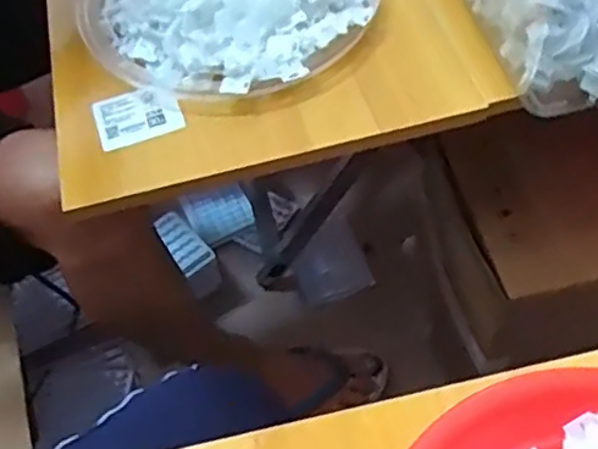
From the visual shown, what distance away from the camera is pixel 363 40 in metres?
0.526

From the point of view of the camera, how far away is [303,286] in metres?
0.995

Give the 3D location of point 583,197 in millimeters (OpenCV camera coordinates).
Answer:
(267, -26, 662)

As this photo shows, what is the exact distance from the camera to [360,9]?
1.754 ft

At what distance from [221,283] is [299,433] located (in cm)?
59.4

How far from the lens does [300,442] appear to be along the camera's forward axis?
0.394 meters

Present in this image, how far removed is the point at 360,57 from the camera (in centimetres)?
52.4

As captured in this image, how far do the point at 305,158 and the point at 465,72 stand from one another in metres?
0.199

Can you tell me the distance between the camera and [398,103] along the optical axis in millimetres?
549

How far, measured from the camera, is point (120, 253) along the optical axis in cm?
56.3

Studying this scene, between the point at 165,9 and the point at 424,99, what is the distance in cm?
21.0

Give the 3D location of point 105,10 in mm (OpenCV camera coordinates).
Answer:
(-148, -165, 551)

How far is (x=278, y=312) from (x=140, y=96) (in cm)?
51.4

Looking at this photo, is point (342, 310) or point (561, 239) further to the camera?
point (342, 310)

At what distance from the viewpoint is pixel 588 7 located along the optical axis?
0.478m

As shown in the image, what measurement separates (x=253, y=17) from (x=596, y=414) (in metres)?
0.339

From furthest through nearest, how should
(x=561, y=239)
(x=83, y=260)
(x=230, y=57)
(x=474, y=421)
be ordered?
(x=561, y=239) → (x=83, y=260) → (x=230, y=57) → (x=474, y=421)

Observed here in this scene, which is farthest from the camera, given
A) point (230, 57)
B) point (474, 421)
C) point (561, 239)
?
point (561, 239)

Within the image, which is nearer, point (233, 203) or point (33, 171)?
point (33, 171)

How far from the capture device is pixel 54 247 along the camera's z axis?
0.567 m

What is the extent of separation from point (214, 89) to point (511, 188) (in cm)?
30.8

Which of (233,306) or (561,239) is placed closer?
(561,239)

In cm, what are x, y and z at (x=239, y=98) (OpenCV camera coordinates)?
(-4.1, -8.8, 50.0)
